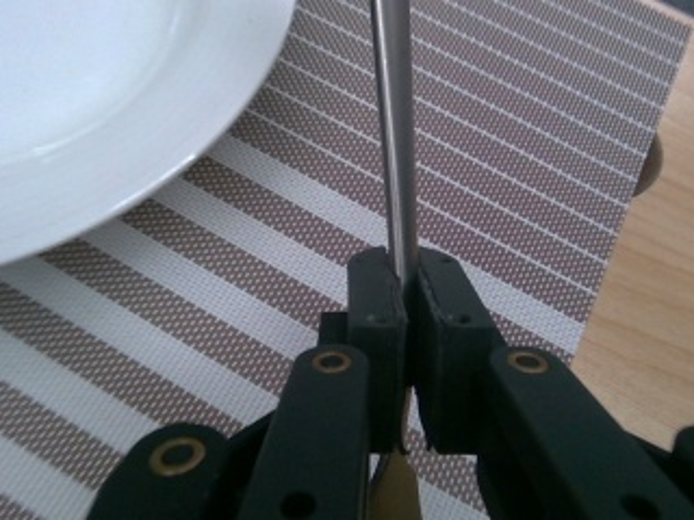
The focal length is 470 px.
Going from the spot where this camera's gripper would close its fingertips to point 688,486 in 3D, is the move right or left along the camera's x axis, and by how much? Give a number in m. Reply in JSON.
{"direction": "right", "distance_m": 0.029}

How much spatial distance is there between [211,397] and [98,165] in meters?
0.072

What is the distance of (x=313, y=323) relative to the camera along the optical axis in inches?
5.87

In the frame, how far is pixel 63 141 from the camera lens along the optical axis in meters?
0.147

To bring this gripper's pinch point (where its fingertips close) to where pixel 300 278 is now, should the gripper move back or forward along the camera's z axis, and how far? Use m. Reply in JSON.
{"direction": "forward", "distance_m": 0.041}

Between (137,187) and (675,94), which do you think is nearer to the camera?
(137,187)

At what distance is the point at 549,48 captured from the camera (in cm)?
19.2

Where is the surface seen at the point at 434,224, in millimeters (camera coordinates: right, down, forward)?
(31, -12, 163)

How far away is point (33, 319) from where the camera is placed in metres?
0.143

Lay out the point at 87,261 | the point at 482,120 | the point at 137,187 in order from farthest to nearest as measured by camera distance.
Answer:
the point at 482,120 > the point at 87,261 > the point at 137,187

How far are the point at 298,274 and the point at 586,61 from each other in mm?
149

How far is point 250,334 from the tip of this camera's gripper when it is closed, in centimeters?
5.6

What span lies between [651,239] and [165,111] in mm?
170

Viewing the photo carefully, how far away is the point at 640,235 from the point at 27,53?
22.6cm

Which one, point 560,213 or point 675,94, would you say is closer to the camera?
point 560,213

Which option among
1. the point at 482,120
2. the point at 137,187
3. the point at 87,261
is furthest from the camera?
the point at 482,120

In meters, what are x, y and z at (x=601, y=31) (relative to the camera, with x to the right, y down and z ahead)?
(0.109, -0.098, 0.197)

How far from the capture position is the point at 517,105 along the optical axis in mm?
181

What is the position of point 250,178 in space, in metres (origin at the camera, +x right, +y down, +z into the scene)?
(-0.033, -0.028, 0.163)

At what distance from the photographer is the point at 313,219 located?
16.0cm

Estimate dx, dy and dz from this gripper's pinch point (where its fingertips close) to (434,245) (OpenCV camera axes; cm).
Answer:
(1.9, -1.1, 4.9)

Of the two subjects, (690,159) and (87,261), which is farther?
(690,159)

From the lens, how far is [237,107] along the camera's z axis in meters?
0.129

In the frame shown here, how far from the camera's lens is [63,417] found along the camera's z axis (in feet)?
0.444

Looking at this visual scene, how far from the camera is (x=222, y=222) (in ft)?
0.515

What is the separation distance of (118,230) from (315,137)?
7.3cm

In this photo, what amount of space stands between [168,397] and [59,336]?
38 millimetres
